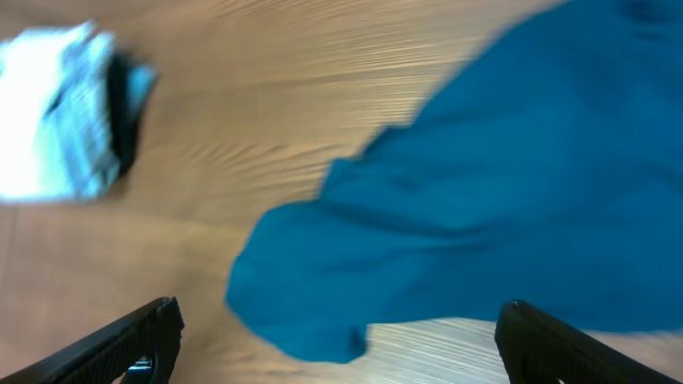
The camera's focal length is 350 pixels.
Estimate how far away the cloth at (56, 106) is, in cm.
56.2
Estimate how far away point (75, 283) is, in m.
0.629
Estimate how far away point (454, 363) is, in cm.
35.8
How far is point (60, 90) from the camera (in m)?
0.507
